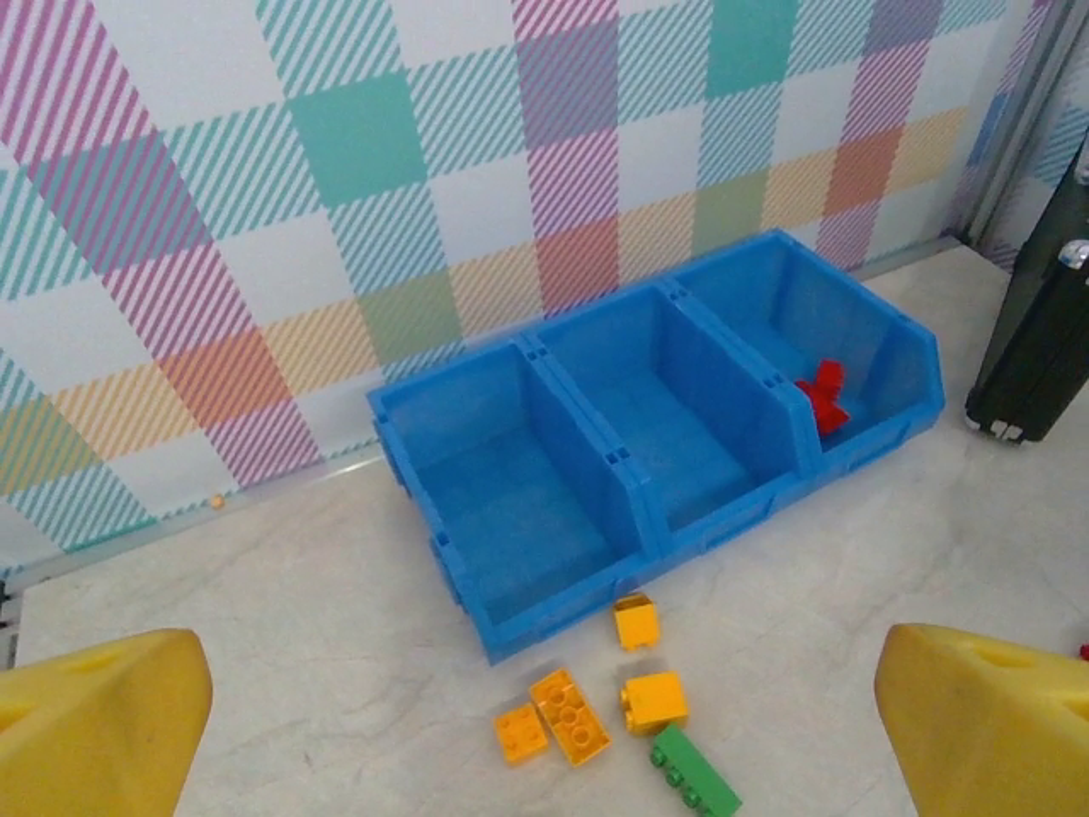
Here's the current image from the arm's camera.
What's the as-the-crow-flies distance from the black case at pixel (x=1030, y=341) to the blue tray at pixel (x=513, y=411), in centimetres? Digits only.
45.1
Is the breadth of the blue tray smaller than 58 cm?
Yes
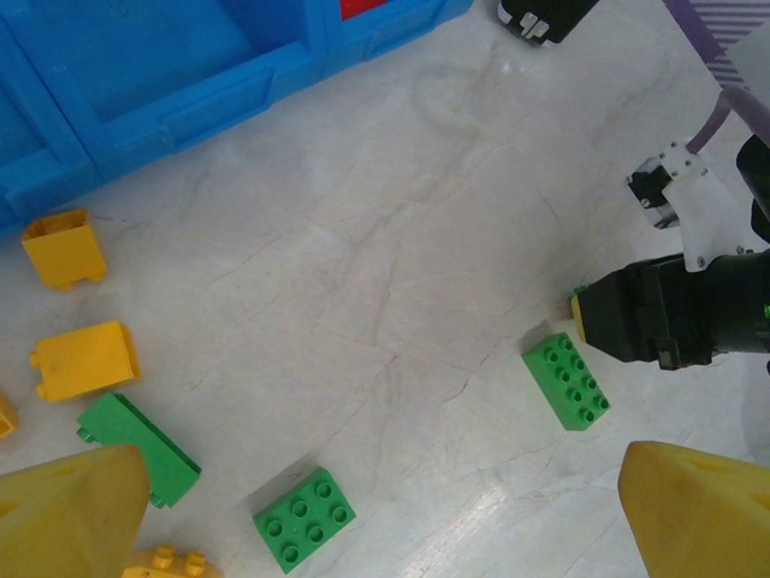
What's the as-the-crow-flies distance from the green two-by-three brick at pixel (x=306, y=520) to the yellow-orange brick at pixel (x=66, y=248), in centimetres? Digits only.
19.6
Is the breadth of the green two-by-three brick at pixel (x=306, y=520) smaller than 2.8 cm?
No
